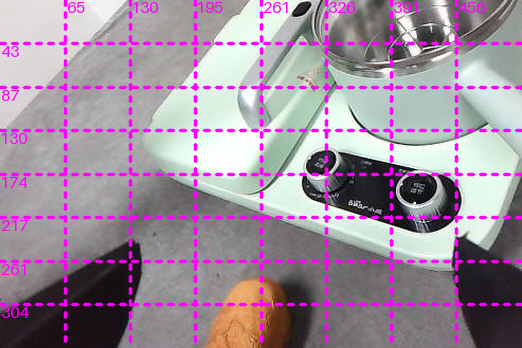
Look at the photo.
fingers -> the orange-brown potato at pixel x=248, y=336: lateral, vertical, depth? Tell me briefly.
3.6 centimeters left, 19.2 centimeters down and 17.4 centimeters forward, relative to the hand.

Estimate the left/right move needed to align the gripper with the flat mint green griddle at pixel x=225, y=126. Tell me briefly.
6.7 centimeters left or so.

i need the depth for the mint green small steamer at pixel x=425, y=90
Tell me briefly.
Approximately 33.3 centimeters.

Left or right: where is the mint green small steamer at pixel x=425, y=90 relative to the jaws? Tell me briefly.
Right, that's it.

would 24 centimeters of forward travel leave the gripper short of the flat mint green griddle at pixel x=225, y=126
Yes

